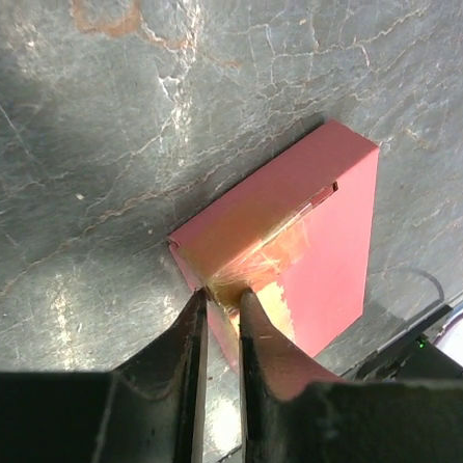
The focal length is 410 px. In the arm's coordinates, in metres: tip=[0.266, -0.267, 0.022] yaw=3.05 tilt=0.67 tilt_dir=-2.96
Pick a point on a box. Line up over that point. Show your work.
Box: pixel (287, 236)
Where the gripper would land: (221, 303)
Gap right in the picture ≈ 0.024 m
Gap up in the picture ≈ 0.024 m
Picture right, in the arm's axes = (cos(yaw), sin(yaw)) = (cos(3.05), sin(3.05)) = (-0.996, 0.091)
Picture up, in the arm's axes = (-sin(yaw), cos(yaw)) = (-0.091, -0.996)
Move = gap right * picture right + gap up * picture up = 0.024 * (-0.996, 0.091) + 0.024 * (-0.091, -0.996) = (-0.026, -0.022) m
Goal = tip + move = (0.266, -0.267) + (-0.026, -0.022) = (0.240, -0.289) m
Length of the move = sqrt((-0.026)^2 + (-0.022)^2) = 0.034 m
Already lined up (within 0.02 m)? 0.034 >= 0.02, so no
